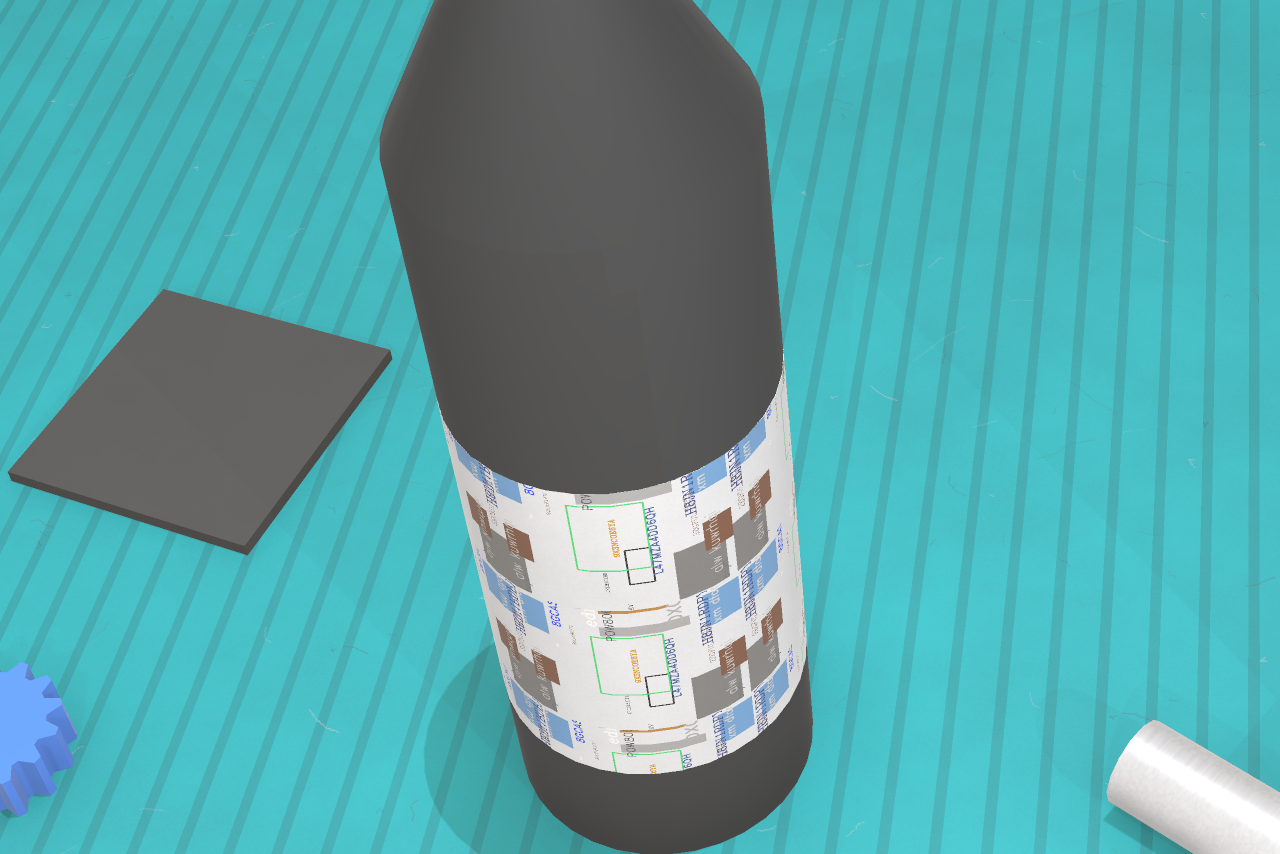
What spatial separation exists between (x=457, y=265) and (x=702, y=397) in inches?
2.69

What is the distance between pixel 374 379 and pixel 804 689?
225 mm

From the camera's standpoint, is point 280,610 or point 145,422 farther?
point 145,422

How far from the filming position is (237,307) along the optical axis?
0.832m

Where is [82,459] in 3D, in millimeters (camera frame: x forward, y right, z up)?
(778, -192, -11)

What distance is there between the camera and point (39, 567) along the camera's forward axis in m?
0.752

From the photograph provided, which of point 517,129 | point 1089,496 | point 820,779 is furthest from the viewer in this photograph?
point 1089,496

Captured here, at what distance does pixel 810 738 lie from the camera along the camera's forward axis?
66.7cm

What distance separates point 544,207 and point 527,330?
0.034 m

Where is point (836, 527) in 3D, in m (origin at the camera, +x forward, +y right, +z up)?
(0.728, 0.063, -0.032)

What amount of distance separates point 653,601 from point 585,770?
0.266 feet

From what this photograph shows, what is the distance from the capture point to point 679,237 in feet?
1.604

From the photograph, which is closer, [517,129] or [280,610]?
[517,129]

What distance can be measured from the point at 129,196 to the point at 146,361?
0.103m

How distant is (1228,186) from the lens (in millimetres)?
822

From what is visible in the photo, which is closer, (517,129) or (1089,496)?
(517,129)

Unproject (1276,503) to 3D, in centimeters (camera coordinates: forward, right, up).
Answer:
(71.6, 20.2, -2.4)

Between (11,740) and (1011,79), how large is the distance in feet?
1.480

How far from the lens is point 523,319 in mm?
499

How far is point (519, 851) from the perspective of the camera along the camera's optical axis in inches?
25.77

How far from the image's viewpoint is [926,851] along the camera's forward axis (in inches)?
25.22

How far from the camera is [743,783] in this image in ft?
2.085

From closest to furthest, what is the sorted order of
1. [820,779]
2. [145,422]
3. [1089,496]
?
[820,779] < [1089,496] < [145,422]
